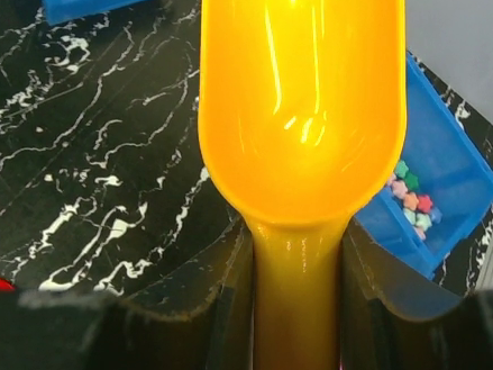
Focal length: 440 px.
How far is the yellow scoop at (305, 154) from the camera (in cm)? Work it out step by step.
True size ≈ 5.0 cm
Edge pixels: (202, 154), (398, 154)
Apparent size = 398 − 202 = 196 px
Depth = focal length × true size ÷ apparent size = 440 × 5.0 ÷ 196 = 11.2 cm
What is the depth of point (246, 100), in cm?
11.8
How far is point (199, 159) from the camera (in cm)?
48.1
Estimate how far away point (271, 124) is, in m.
0.12
